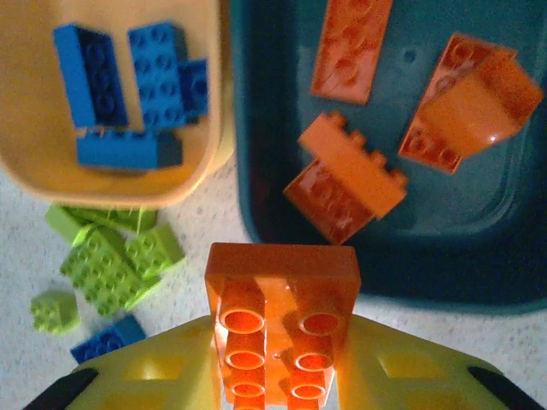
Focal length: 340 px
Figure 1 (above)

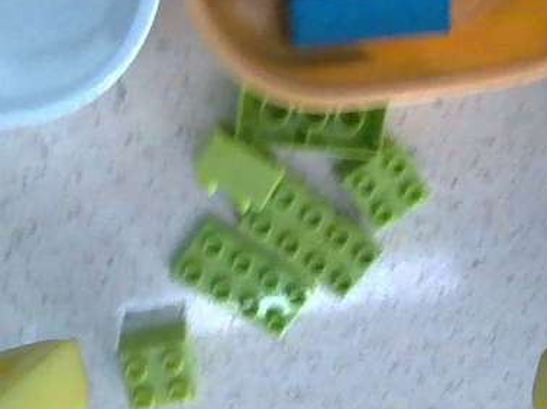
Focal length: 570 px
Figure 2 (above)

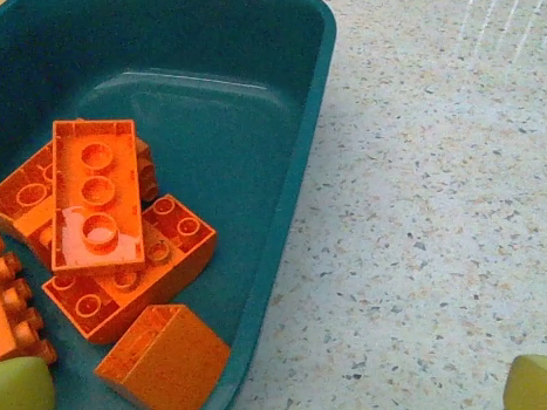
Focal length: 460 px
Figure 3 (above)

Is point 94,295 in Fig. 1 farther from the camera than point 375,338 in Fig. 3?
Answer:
yes
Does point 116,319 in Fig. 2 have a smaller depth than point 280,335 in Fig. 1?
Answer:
no
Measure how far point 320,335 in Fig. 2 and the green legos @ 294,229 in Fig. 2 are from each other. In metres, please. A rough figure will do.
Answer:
0.07
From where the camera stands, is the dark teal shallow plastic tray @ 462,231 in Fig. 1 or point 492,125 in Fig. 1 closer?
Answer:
point 492,125 in Fig. 1
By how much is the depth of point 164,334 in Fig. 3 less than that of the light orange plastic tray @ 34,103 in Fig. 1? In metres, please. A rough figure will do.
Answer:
0.08
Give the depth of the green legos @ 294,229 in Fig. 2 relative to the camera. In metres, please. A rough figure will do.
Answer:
0.25
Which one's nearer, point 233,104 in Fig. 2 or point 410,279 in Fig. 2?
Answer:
point 233,104 in Fig. 2
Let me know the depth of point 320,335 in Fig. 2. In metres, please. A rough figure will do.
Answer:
0.29
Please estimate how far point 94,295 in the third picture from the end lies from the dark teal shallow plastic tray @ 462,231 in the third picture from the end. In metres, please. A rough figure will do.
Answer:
0.29
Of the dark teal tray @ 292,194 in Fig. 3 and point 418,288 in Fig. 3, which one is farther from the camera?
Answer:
point 418,288 in Fig. 3
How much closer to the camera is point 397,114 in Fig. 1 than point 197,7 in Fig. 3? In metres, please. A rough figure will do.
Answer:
0.04
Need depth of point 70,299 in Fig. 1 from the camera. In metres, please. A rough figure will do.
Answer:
0.30
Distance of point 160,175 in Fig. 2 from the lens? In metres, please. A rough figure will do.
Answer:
0.25
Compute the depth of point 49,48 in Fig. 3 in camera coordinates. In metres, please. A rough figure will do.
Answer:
0.24
